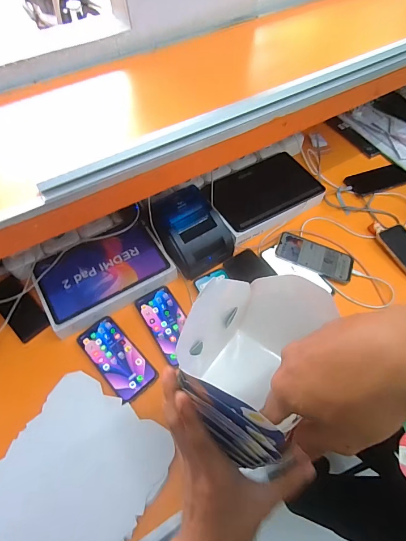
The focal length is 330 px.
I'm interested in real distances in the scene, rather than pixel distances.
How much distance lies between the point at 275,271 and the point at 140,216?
0.330 metres

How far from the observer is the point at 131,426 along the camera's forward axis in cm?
56.6

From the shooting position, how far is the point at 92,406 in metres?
0.590

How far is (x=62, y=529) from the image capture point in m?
0.502

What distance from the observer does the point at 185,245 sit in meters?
0.694

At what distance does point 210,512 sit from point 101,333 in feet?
1.483

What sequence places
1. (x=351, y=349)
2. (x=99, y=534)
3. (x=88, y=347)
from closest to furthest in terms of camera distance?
1. (x=351, y=349)
2. (x=99, y=534)
3. (x=88, y=347)

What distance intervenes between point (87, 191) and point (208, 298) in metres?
0.303

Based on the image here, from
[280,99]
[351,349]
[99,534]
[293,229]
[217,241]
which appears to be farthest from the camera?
[293,229]

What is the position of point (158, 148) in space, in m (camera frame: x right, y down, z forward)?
(-0.068, -0.186, 0.504)

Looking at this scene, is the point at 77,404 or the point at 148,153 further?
the point at 77,404

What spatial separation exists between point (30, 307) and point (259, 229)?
0.527 m

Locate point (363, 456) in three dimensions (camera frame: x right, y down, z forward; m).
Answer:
(0.541, 0.630, 1.118)

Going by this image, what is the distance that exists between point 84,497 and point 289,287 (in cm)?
49.4

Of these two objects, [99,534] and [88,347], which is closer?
[99,534]

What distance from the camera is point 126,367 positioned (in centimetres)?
62.3

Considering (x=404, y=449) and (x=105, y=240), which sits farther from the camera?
(x=105, y=240)

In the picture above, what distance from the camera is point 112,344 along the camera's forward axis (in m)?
0.648

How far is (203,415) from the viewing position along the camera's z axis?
26.1 centimetres

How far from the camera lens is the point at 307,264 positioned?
735 mm

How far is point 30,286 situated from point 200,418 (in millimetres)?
561

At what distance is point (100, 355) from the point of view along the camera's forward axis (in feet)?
2.095

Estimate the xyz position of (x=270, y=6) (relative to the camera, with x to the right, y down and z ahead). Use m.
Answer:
(0.153, -0.596, 0.747)
